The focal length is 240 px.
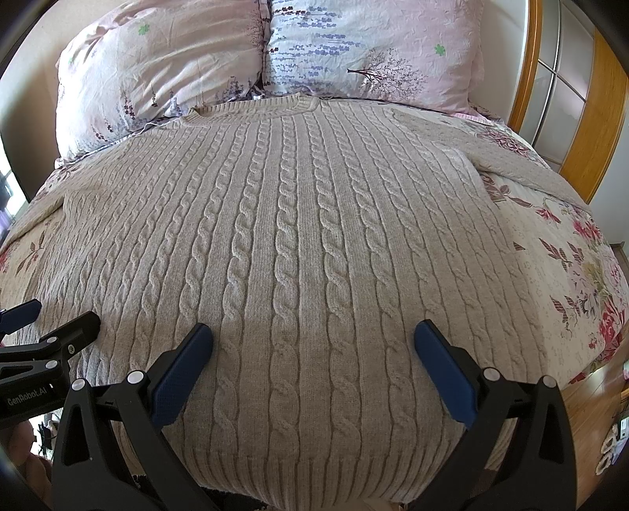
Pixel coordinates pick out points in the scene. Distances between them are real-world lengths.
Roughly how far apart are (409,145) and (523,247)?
157 millimetres

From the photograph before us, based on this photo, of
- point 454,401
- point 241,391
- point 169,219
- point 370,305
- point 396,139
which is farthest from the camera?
point 396,139

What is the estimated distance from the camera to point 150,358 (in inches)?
3.74

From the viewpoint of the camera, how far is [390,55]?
295 mm

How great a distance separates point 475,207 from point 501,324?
0.343 ft

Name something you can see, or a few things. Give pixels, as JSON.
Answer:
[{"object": "wooden-framed door", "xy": [582, 98]}, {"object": "floral bedsheet", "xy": [570, 275]}, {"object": "beige cable-knit sweater", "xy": [299, 236]}]

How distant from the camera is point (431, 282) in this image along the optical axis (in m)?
0.122

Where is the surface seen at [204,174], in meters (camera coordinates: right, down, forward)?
(-0.101, -0.075, 0.198)

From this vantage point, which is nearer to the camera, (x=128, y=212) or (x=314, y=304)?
(x=314, y=304)

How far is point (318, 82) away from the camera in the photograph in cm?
34.1

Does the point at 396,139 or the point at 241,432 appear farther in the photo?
the point at 396,139

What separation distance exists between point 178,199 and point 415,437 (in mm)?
221

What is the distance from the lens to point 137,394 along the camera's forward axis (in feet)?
0.165

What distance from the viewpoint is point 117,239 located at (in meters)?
0.147

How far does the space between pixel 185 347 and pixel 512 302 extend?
174mm

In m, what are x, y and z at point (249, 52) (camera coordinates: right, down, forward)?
(-0.113, -0.357, 0.304)

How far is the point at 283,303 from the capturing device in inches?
4.61

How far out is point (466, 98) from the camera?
355mm
